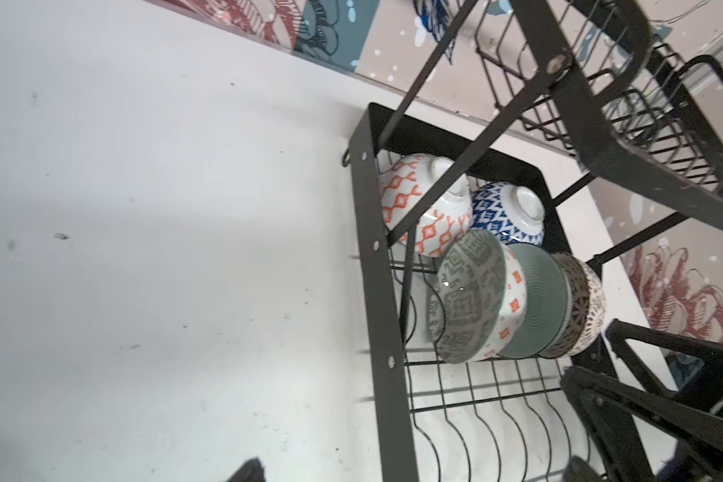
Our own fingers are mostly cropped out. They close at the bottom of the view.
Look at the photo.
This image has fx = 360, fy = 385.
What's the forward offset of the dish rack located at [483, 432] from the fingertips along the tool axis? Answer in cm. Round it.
19 centimetres
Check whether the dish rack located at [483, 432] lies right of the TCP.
Yes
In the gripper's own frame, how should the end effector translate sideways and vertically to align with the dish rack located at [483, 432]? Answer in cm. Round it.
7 centimetres to the right; 21 centimetres down
